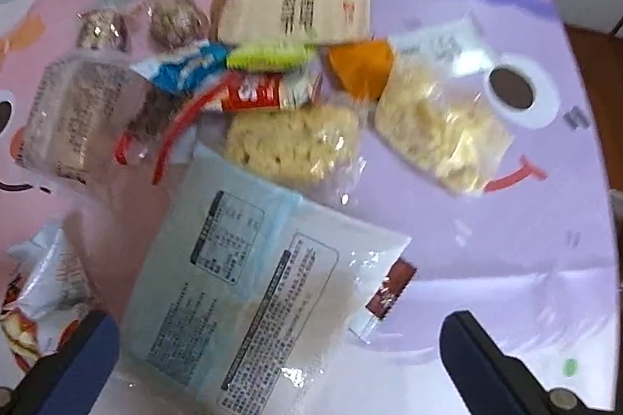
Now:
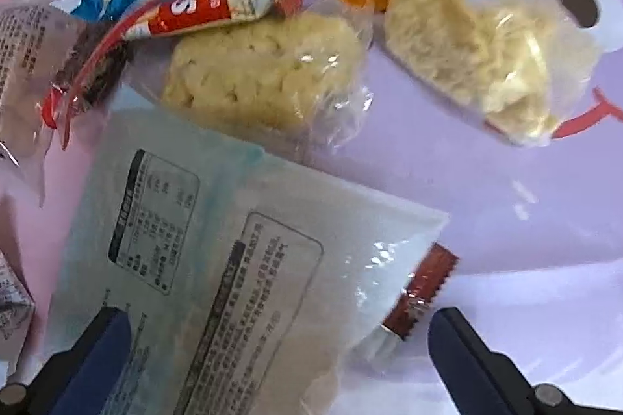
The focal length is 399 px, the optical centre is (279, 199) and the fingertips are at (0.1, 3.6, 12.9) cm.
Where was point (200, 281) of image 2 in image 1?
[260, 275]
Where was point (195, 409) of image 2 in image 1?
[246, 364]
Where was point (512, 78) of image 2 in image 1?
[454, 156]
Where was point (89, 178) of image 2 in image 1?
[173, 206]
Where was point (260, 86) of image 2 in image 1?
[296, 153]
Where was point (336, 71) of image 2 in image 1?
[344, 147]
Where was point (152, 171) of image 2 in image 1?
[229, 205]
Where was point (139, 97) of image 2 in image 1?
[211, 152]
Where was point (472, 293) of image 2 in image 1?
[425, 292]
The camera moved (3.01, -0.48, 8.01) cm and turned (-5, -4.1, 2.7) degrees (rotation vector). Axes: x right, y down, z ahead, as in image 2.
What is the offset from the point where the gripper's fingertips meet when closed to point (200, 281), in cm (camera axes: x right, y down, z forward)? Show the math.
Match in image 1: (260, 275)
Lens distortion: small
Corrected for the turn = (260, 275) rotated by (5, 4.1, -2.7) degrees = (291, 240)
Parallax in x = 291 − 200 = 91 px
Pixels from centre = 291 − 279 = 12 px
Depth = (focal length × move right − pixels from centre × move ahead) ÷ parallax = (399 × 3.01 − 12 × 8.01) ÷ 91 = (1200.99 − 96.12) ÷ 91 = 1104.87 ÷ 91 = 12.1 cm
Right of the camera = (x − centre x) × depth ÷ focal length = (200 − 279) × 12.1 ÷ 399 = -2.4 cm
Down from the camera = (y − centre y) × depth ÷ focal length = (281 − 199) × 12.1 ÷ 399 = 2.5 cm
From the fingertips = (right, down, depth) − fingertips = (-2.4, 2.5, 12.1) − (0.1, 3.6, 12.9) = (-2.5, -1.1, -0.8) cm
Is that point where the fingertips would close? maybe
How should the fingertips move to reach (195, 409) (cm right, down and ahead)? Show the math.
Match in image 1: (246, 364)
Lens distortion: too large to triangulate
Depth ≈ 11.9 cm
Right of the camera ≈ -2.9 cm
Down from the camera ≈ 7.1 cm
From the fingertips = (right, down, depth) − fingertips = (-2.9, 7.1, 11.9) − (0.1, 3.6, 12.9) = (-3.0, 3.5, -1.0) cm
Is that point where the fingertips would close? no
